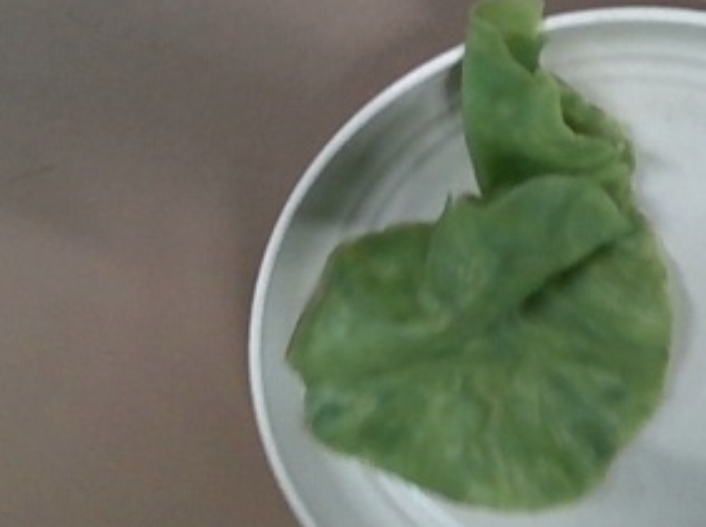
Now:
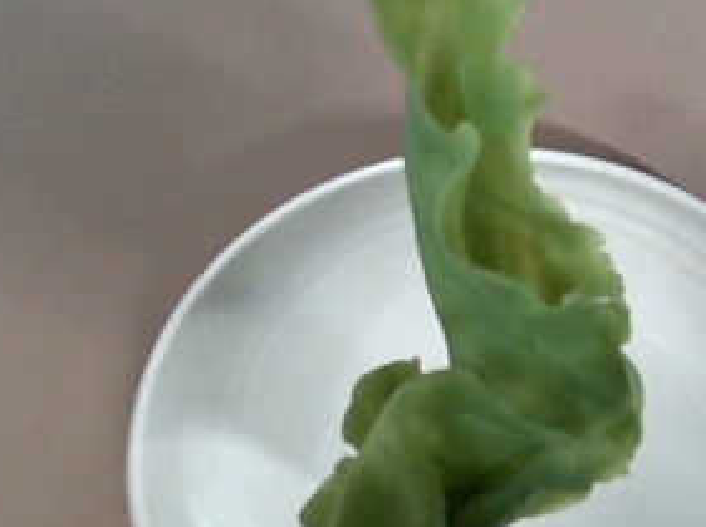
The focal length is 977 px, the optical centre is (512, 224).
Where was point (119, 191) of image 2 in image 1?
[221, 77]
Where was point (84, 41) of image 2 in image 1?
out of view
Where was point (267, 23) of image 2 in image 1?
out of view
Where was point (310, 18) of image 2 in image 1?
out of view
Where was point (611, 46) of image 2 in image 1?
out of view
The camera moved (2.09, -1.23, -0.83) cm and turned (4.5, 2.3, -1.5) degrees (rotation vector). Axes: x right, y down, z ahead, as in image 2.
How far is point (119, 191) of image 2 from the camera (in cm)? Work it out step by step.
Match in image 1: (221, 77)
Lens distortion: small
Without the rotation = (221, 77) rotated by (-4.5, -2.3, 1.5) degrees = (184, 145)
Shift in x = 184 - 119 = 65 px
Pixels from centre = 184 - 512 = -328 px
Depth = (focal length * move right - pixels from centre * move ahead) / shift = (977 * 2.09 - (-328) * (-0.83)) / 65 = (2041.93 - 272.24) / 65 = 1769.69 / 65 = 27.2 cm
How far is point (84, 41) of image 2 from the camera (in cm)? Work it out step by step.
Match in image 1: out of view, so can't triangulate
Depth: about 25.5 cm
